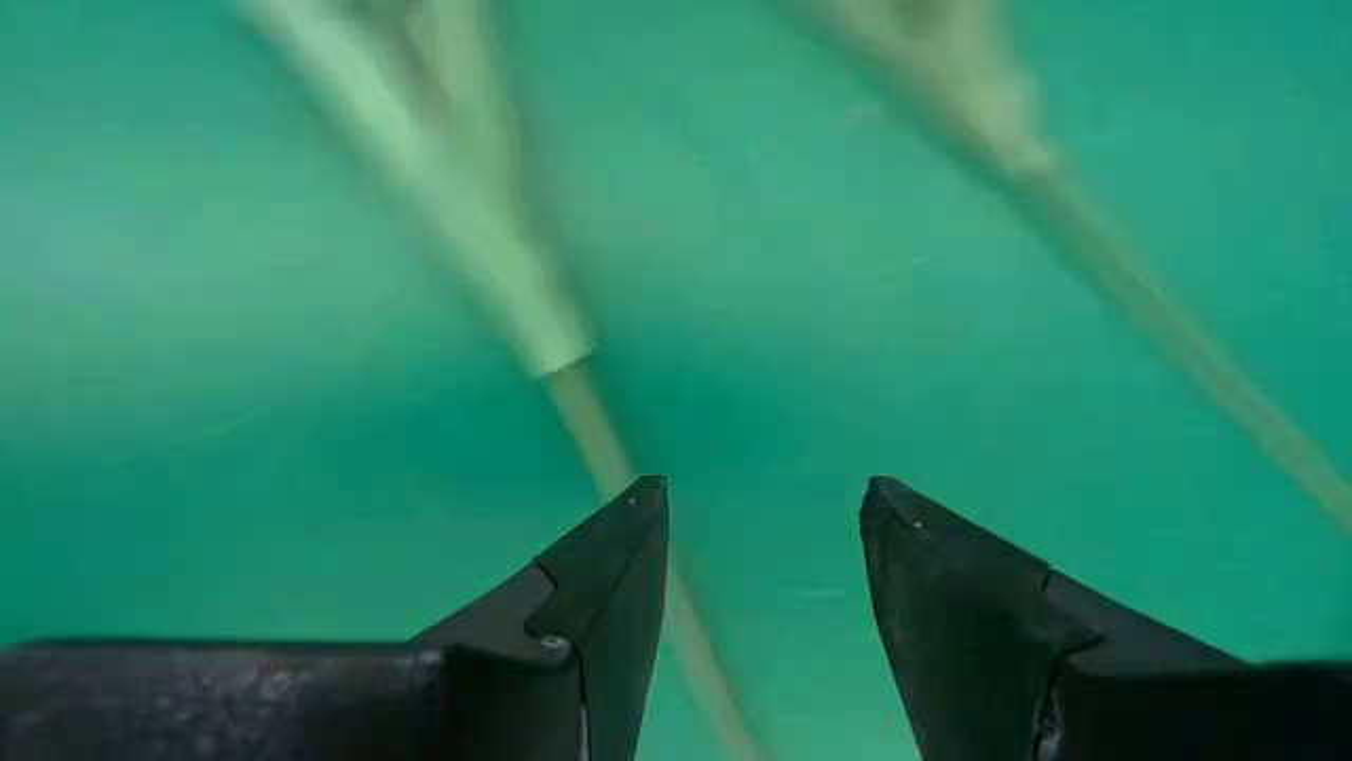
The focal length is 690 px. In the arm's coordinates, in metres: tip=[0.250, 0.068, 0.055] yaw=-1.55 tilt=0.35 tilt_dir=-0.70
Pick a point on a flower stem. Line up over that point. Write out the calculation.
Flower stem: at (598, 434)
Going straight down, the gripper lands at: (658, 435)
Error right in the image: about -0.016 m
Error up in the image: about 0.001 m
Image right, in the arm's axes = (cos(yaw), sin(yaw)) = (cos(-1.55), sin(-1.55)) = (0.021, -1.000)
Image up, in the arm's axes = (-sin(yaw), cos(yaw)) = (1.000, 0.021)
Move = error right * image right + error up * image up = -0.016 * (0.021, -1.000) + 0.001 * (1.000, 0.021) = (0.001, 0.016) m
Target = tip + move = (0.250, 0.068) + (0.001, 0.016) = (0.251, 0.084) m
Length of the move = sqrt(0.001^2 + 0.016^2) = 0.016 m
Lined up to begin with (within 0.02 m)? 0.016 < 0.02, so yes
